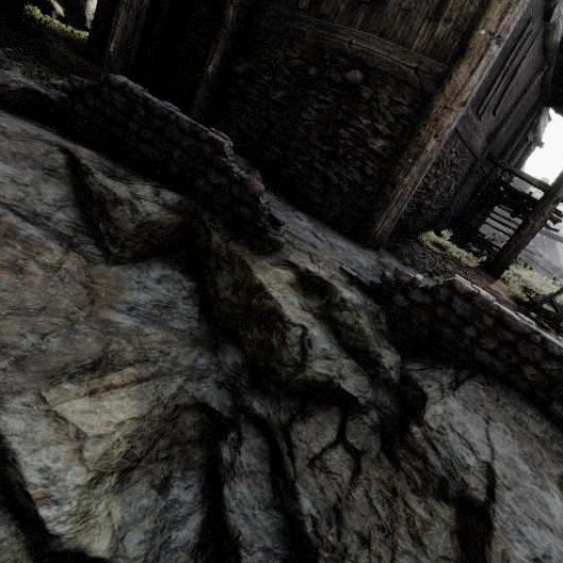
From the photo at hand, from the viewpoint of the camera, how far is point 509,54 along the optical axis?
651 cm

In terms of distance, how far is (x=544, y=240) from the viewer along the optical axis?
5012 centimetres

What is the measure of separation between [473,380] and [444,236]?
853 cm

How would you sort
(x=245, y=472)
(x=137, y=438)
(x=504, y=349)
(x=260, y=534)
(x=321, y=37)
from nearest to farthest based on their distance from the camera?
(x=137, y=438), (x=260, y=534), (x=245, y=472), (x=504, y=349), (x=321, y=37)

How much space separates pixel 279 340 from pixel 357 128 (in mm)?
4462

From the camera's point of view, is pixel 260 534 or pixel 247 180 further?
pixel 247 180

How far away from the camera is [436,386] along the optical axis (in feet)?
12.1

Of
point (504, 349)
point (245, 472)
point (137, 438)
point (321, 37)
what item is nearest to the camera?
point (137, 438)

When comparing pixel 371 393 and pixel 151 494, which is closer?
pixel 151 494

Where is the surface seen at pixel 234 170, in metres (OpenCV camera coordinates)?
(-0.54, -1.27, 4.02)

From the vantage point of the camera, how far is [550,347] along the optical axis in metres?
3.56

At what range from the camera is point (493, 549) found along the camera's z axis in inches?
109

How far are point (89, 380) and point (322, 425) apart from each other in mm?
2330

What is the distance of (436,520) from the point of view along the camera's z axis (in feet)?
10.1

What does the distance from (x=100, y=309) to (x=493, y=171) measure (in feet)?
41.7

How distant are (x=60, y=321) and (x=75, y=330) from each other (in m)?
0.13

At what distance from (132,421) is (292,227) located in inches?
135

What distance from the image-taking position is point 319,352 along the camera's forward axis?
12.3 feet

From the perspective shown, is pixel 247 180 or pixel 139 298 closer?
pixel 139 298

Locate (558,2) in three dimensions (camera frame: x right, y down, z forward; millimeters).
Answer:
(5092, -5100, 6655)

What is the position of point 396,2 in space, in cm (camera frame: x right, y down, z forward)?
(186, -449, 585)

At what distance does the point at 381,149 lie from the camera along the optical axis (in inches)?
240

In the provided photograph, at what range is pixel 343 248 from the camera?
5456 mm
